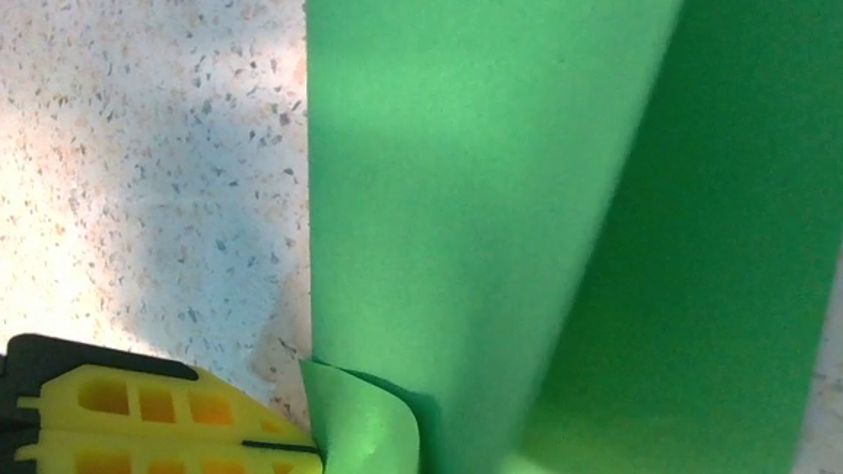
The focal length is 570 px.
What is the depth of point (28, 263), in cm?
23.1
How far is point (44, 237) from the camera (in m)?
0.217
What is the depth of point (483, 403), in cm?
11.0
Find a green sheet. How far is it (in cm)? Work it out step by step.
Position in the image: (480, 91)
Edges: (312, 288), (827, 288)
Size in pixels = 827 - 312 = 515 px
Physical size ≈ 9.7 cm
Distance from the camera = focal length · physical size / size in pixels = 570 · 9.7 / 515 = 10.7 cm
